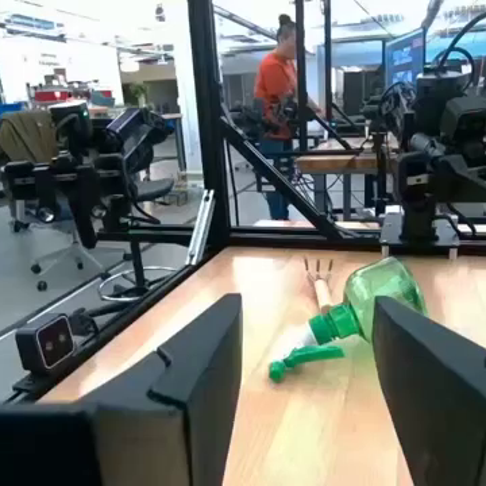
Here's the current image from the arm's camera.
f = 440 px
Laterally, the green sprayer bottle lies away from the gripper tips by 10.5 cm right.
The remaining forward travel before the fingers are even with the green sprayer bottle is 31.4 cm.
